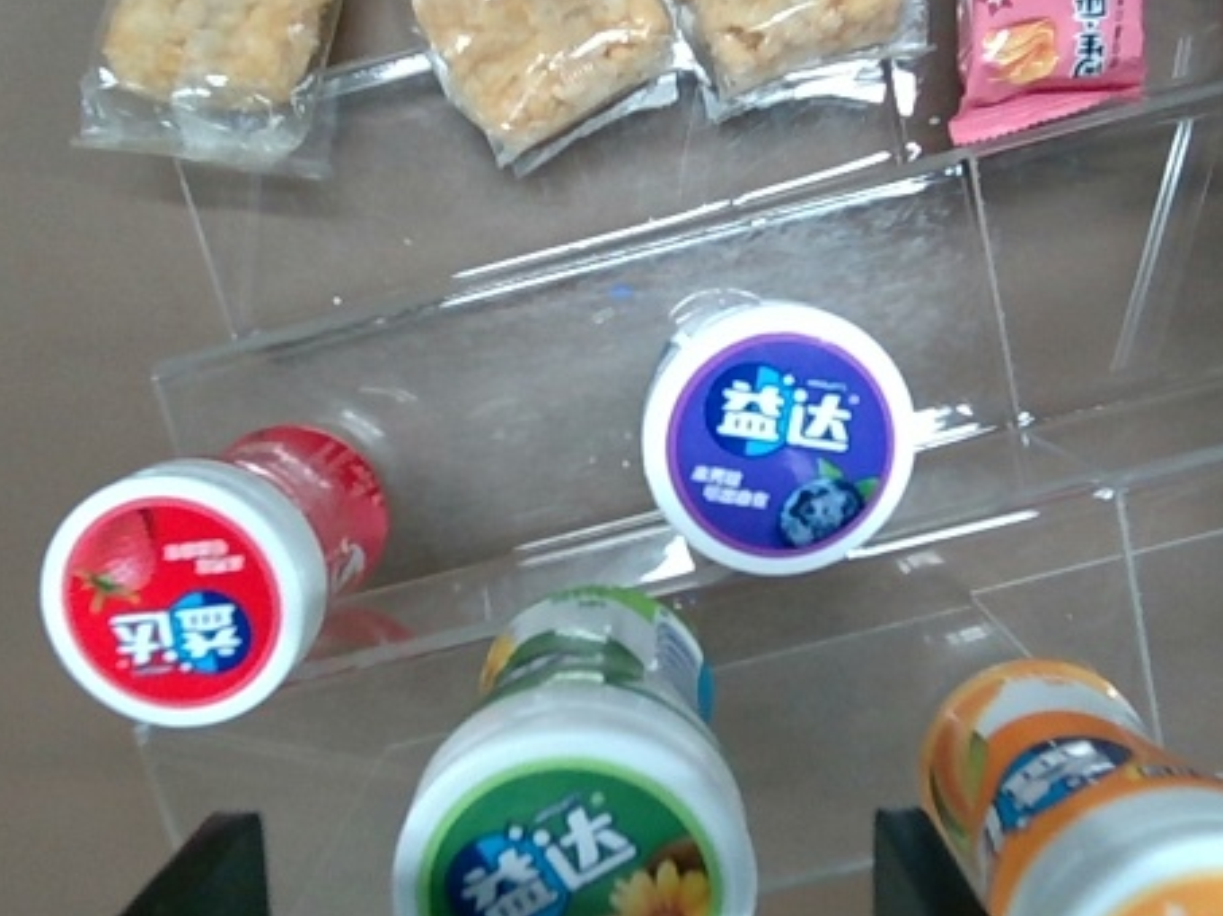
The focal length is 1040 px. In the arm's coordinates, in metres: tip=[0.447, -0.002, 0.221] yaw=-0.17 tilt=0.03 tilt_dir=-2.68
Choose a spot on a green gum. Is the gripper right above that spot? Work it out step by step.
Green gum: at (577, 868)
Spot straight below the gripper: (579, 821)
Offset right in the picture ≈ -0.001 m
Offset up in the picture ≈ -0.008 m
Picture right, in the arm's axes = (cos(yaw), sin(yaw)) = (cos(-0.17), sin(-0.17)) = (0.986, -0.169)
Picture up, in the arm's axes = (-sin(yaw), cos(yaw)) = (0.169, 0.986)
Move = offset right × picture right + offset up × picture up = -0.001 × (0.986, -0.169) + (-0.008) × (0.169, 0.986) = (-0.002, -0.008) m
Goal = tip + move = (0.447, -0.002) + (-0.002, -0.008) = (0.445, -0.010) m
Distance to move = √((-0.002)² + (-0.008)²) = 0.008 m
Lined up (within 0.02 m)? 0.008 < 0.02, so yes
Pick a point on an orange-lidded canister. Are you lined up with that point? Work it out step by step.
Orange-lidded canister: at (1159, 852)
Spot straight below the gripper: (579, 821)
Offset right in the picture ≈ 0.088 m
Offset up in the picture ≈ -0.008 m
Picture right, in the arm's axes = (cos(yaw), sin(yaw)) = (cos(-0.17), sin(-0.17)) = (0.986, -0.169)
Picture up, in the arm's axes = (-sin(yaw), cos(yaw)) = (0.169, 0.986)
Move = offset right × picture right + offset up × picture up = 0.088 × (0.986, -0.169) + (-0.008) × (0.169, 0.986) = (0.085, -0.023) m
Goal = tip + move = (0.447, -0.002) + (0.085, -0.023) = (0.532, -0.025) m
Distance to move = √(0.085² + (-0.023)²) = 0.088 m
Lined up (within 0.02 m)? 0.088 ≥ 0.02, so no
